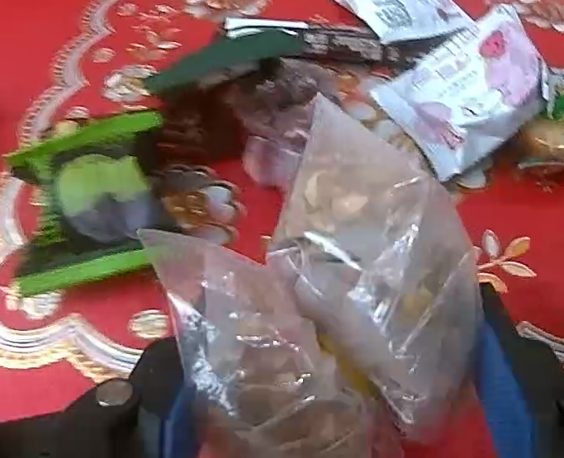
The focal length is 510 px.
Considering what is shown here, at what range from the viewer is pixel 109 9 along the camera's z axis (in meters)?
0.27

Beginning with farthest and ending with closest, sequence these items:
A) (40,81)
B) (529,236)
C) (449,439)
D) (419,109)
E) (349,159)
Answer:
(40,81)
(419,109)
(529,236)
(449,439)
(349,159)

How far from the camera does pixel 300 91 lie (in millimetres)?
172

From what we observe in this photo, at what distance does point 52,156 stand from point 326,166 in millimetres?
107

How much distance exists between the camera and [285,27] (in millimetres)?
236

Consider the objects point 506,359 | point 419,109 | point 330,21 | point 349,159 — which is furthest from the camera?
point 330,21

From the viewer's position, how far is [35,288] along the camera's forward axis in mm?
158

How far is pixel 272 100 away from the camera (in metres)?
0.17

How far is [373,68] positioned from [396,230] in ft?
0.52

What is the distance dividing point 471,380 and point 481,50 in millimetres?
147

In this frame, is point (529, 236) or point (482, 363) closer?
point (482, 363)

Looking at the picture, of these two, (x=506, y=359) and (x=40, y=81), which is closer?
(x=506, y=359)

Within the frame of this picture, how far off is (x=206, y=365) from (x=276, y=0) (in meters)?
0.24

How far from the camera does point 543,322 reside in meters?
0.16

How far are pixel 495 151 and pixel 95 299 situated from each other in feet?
0.56

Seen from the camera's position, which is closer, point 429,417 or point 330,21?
point 429,417

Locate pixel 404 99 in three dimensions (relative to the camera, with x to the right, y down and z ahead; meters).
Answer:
(0.053, -0.056, 0.212)

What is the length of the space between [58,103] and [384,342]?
20.2cm

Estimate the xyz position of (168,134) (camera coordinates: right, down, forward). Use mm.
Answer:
(-46, -37, 197)

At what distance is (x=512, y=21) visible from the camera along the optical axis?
184 mm

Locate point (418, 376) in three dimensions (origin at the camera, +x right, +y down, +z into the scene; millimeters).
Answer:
(25, 28, 91)

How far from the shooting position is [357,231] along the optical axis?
0.324 feet

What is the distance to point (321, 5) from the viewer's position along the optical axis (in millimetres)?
266
